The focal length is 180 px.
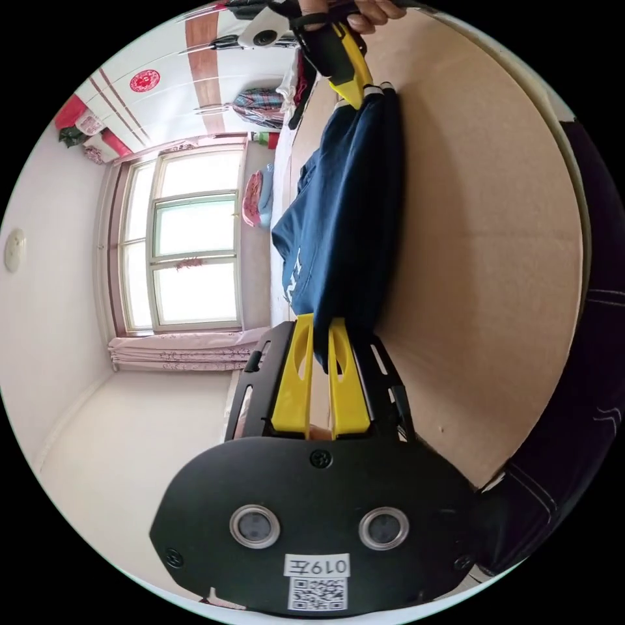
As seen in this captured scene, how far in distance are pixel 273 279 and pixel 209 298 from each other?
1609mm

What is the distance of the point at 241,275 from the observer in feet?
9.635

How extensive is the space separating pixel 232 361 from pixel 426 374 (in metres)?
3.322

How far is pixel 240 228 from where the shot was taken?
8.980 feet

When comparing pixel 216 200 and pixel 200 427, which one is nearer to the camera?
pixel 200 427

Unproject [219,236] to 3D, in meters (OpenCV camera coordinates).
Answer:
(-1.793, -1.487, 2.903)

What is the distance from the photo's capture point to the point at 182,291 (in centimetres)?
296.2

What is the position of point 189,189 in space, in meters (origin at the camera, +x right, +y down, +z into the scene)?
(-2.458, -2.462, 2.469)

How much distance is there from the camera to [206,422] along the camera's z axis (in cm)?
202.6

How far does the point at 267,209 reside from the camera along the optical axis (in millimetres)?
2146

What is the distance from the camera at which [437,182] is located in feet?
0.369

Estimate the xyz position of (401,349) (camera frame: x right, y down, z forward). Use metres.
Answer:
(0.096, 0.037, 0.193)

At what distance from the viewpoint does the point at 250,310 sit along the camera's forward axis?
3108 mm

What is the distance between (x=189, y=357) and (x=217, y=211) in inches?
108.26

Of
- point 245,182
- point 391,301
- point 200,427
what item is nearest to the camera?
point 391,301

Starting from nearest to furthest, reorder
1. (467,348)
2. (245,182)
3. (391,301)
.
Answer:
(467,348), (391,301), (245,182)

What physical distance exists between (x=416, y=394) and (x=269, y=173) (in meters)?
2.887

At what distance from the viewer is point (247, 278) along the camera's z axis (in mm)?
2973

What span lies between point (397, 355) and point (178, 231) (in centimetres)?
404.7

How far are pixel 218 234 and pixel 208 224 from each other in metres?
0.304

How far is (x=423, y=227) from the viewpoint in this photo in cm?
14.2

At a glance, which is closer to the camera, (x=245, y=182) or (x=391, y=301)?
(x=391, y=301)

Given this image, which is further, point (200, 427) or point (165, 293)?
point (165, 293)
